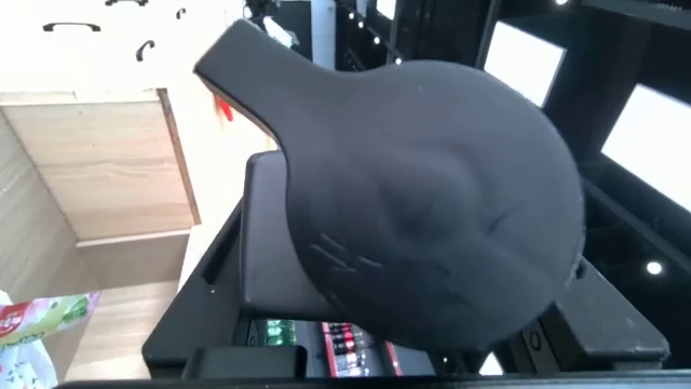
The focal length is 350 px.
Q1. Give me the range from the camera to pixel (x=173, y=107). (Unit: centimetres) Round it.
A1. 65 centimetres

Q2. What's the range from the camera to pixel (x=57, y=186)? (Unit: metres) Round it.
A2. 0.67 metres

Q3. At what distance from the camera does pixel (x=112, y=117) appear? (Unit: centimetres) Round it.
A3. 64 centimetres

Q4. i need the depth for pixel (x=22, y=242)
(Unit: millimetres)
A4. 568 millimetres

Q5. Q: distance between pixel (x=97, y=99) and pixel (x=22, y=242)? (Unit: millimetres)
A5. 267 millimetres

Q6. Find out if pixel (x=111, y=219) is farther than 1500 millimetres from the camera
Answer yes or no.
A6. no

